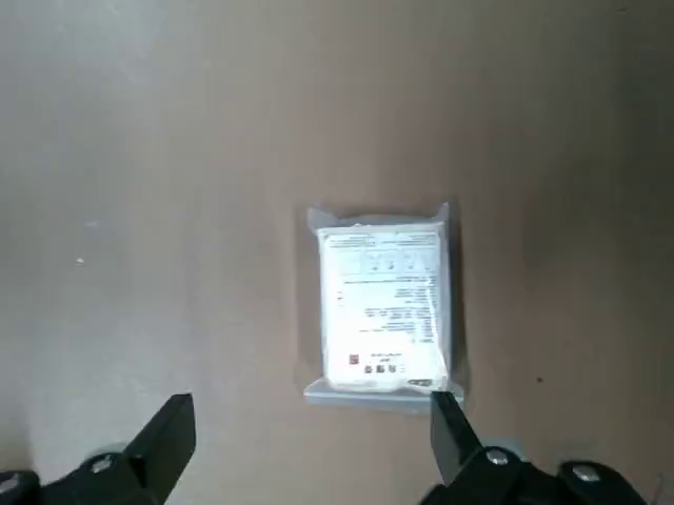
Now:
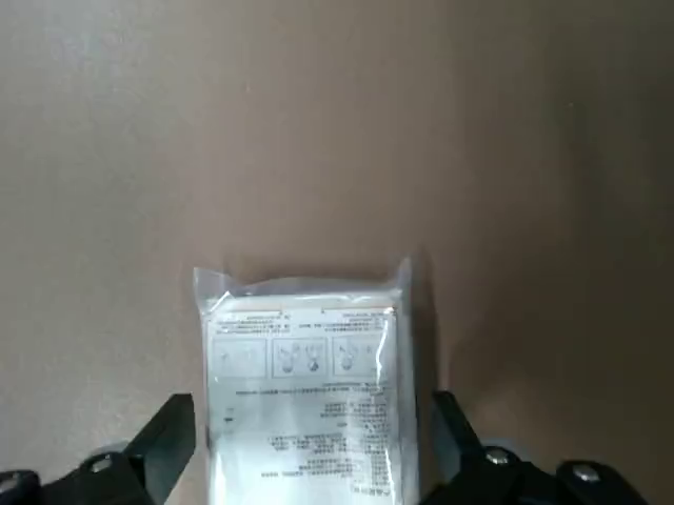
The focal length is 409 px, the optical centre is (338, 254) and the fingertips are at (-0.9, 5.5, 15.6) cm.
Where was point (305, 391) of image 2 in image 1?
[385, 281]
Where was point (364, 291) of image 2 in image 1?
[421, 222]
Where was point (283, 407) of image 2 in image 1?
[372, 291]
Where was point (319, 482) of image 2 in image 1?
[393, 335]
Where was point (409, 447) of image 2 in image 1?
[446, 316]
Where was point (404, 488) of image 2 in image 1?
[443, 341]
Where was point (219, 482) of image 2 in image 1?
[328, 340]
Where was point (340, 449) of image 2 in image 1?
[406, 316]
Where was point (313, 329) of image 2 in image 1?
[390, 244]
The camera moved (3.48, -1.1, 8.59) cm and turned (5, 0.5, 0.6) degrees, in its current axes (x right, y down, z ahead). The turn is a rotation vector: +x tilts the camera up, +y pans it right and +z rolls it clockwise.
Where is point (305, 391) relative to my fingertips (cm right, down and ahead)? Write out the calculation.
Same point in image 1: (385, 281)
Lens distortion: small
With the camera's turn undone = (385, 281) rotated by (-5, -0.5, -0.6) degrees = (382, 317)
Disparity in x = 382 − 305 = 77 px
Pixels from centre = 382 − 338 = 44 px
Depth = (focal length × move right − pixels from centre × move ahead) ÷ disparity = (409 × 3.48 − 44 × 8.59) ÷ 77 = (1423.32 − 377.96) ÷ 77 = 1045.36 ÷ 77 = 13.6 cm
Right of the camera = (x − centre x) × depth ÷ focal length = (305 − 338) × 13.6 ÷ 409 = -1.1 cm
Down from the camera = (y − centre y) × depth ÷ focal length = (391 − 254) × 13.6 ÷ 409 = 4.6 cm
Offset = (right, down, depth) − fingertips = (-1.1, 4.6, 13.6) − (-0.9, 5.5, 15.6) = (-0.2, -0.9, -2.0) cm
Is that point where the fingertips would close? maybe
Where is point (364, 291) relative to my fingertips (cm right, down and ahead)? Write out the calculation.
Same point in image 1: (421, 222)
Lens distortion: small
With the camera's turn undone = (421, 222) rotated by (-5, -0.5, -0.6) degrees = (417, 257)
Disparity in x = 417 − 364 = 53 px
Pixels from centre = 417 − 338 = 79 px
Depth = (focal length × move right − pixels from centre × move ahead) ÷ disparity = (409 × 3.48 − 79 × 8.59) ÷ 53 = (1423.32 − 678.61) ÷ 53 = 744.71 ÷ 53 = 14.1 cm
Right of the camera = (x − centre x) × depth ÷ focal length = (364 − 338) × 14.1 ÷ 409 = 0.9 cm
Down from the camera = (y − centre y) × depth ÷ focal length = (291 − 254) × 14.1 ÷ 409 = 1.3 cm
Offset = (right, down, depth) − fingertips = (0.9, 1.3, 14.1) − (-0.9, 5.5, 15.6) = (1.8, -4.2, -1.5) cm
Is that point where the fingertips would close? no
